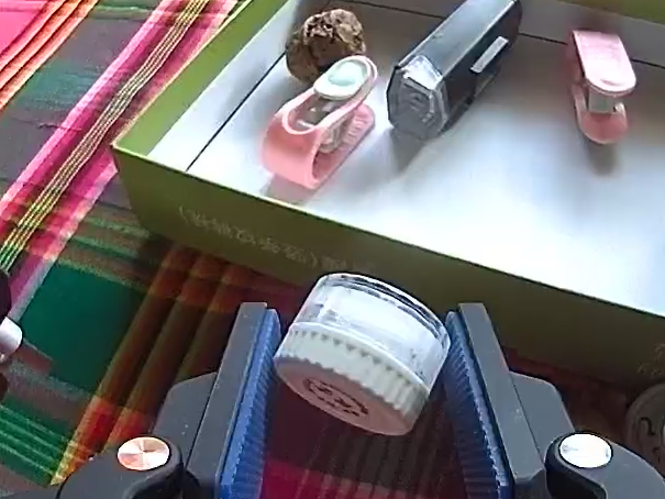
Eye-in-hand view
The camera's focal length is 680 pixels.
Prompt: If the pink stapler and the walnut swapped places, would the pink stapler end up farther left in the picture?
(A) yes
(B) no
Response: (A)

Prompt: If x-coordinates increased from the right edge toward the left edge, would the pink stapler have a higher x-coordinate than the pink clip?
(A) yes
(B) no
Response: (B)

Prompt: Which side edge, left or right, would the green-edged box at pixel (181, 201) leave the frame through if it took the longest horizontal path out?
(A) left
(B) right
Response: (B)

